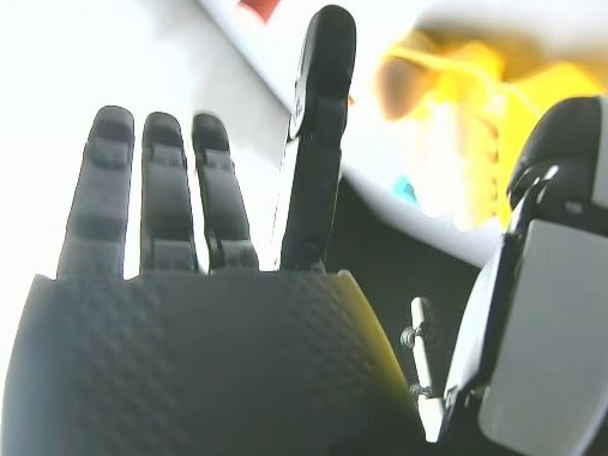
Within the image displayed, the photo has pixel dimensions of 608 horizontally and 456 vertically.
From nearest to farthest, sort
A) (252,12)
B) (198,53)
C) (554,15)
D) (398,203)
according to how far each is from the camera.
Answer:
(554,15) → (252,12) → (198,53) → (398,203)

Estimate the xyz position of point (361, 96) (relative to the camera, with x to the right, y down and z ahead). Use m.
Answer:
(0.063, -0.144, 0.422)

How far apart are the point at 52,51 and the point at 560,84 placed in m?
0.419

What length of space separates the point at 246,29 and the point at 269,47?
32mm

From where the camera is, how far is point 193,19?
445 mm

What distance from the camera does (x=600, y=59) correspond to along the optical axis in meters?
0.204

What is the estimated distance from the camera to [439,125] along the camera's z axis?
0.957 ft

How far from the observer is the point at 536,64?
0.233 m

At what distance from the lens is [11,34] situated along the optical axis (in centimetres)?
33.4

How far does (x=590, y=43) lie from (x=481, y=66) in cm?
5.7

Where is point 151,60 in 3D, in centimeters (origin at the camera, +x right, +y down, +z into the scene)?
(-16.8, -18.4, 41.9)

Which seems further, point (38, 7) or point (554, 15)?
point (38, 7)

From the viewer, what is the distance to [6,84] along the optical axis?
13.34 inches

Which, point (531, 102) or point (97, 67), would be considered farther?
point (97, 67)

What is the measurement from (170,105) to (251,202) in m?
0.181

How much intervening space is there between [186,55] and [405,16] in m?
0.280

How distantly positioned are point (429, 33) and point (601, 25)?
10.6 centimetres

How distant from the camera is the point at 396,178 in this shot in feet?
1.916

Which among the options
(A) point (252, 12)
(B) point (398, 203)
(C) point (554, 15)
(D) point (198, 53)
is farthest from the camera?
(B) point (398, 203)

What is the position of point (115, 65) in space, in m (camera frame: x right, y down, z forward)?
(-0.197, -0.170, 0.395)

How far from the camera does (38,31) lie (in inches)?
13.64

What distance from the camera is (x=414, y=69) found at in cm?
25.5

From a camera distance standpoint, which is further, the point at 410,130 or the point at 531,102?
the point at 410,130
